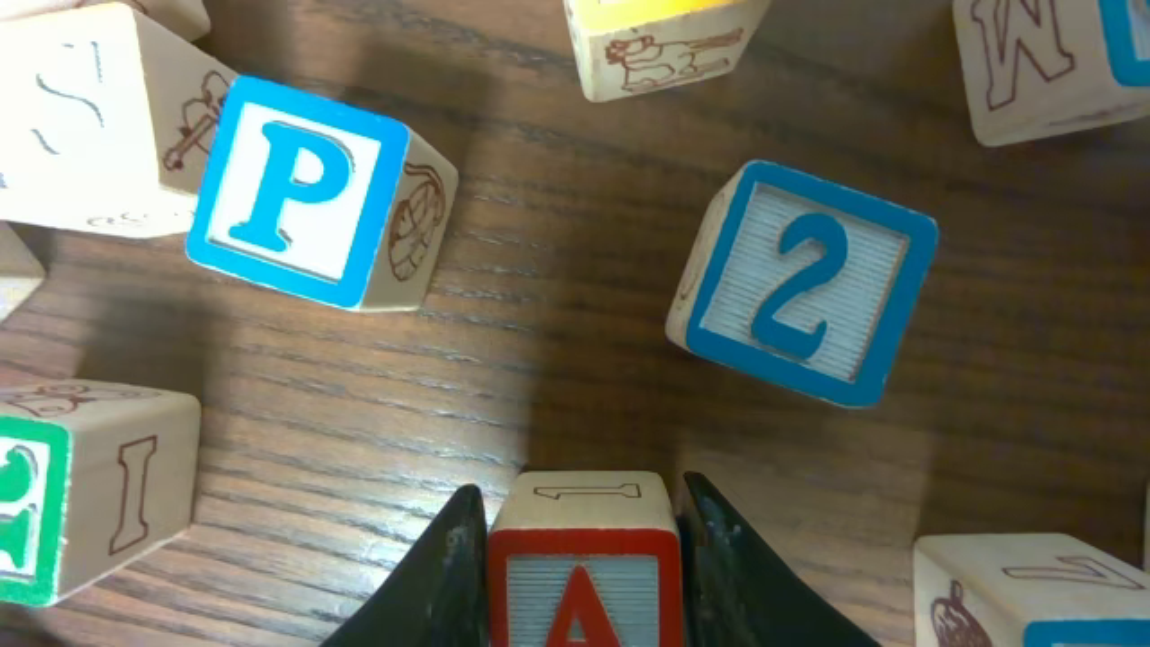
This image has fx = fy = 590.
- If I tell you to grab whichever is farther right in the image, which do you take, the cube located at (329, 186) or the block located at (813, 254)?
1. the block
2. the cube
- 1. the block
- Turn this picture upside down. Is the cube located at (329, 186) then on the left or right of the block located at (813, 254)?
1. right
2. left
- 1. right
